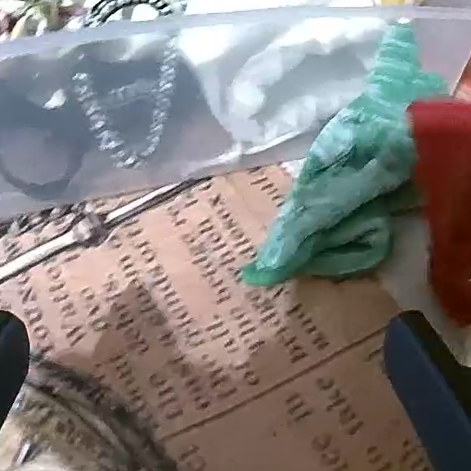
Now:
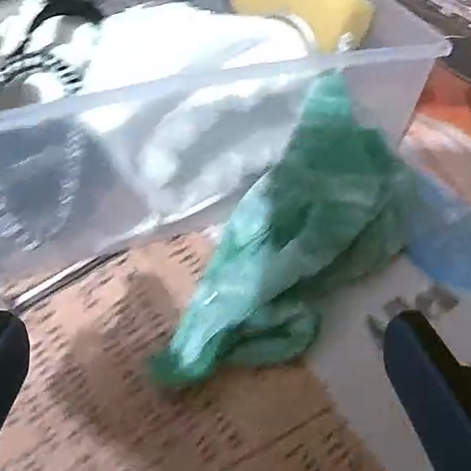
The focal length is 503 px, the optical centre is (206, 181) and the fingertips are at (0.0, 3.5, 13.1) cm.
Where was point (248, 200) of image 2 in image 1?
[331, 128]
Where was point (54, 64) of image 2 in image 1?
out of view
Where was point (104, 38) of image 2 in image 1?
out of view
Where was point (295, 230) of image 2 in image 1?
[374, 152]
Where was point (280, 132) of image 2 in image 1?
[349, 82]
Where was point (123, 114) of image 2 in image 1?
[222, 43]
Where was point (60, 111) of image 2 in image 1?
[169, 27]
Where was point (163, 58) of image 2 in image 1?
out of view
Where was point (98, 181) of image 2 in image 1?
[184, 117]
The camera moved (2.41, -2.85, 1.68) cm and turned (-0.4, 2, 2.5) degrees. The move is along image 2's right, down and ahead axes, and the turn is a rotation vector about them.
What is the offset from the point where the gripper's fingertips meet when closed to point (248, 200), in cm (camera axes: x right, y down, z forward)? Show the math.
Same point in image 1: (331, 128)
Lens distortion: small
Without the rotation = (331, 128) rotated by (0.4, -2, -2.5) degrees = (310, 120)
Shift in y = 120 - 200 = -80 px
Pixels from centre = 120 - 181 = -61 px
Depth = (focal length * move down - pixels from centre * move ahead) / shift = (503 * (-2.85) - (-61) * 1.68) / (-80) = (-1433.55 - (-102.48)) / (-80) = -1331.07 / (-80) = 16.6 cm
Right of the camera = (x - centre x) * depth / focal length = (248 - 206) * 16.6 / 503 = 1.4 cm
Down from the camera = (y - centre y) * depth / focal length = (200 - 181) * 16.6 / 503 = 0.6 cm
From the fingertips = (right, down, depth) - fingertips = (1.4, 0.6, 16.6) - (0.0, 3.5, 13.1) = (1.4, -2.9, 3.5) cm
Between the fingers? no
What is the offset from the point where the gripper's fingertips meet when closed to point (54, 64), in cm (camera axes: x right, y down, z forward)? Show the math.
Same point in image 1: out of view, so can't triangulate
Depth by eye ≈ 17.2 cm
Right of the camera ≈ -5.5 cm
Down from the camera ≈ -4.2 cm
From the fingertips = (right, down, depth) - fingertips = (-5.5, -4.2, 17.2) - (0.0, 3.5, 13.1) = (-5.5, -7.7, 4.1) cm
Between the fingers? no
